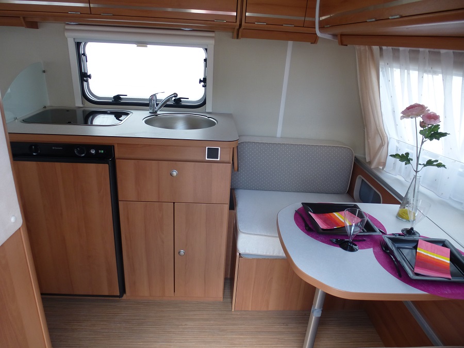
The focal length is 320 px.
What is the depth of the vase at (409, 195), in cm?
120.3
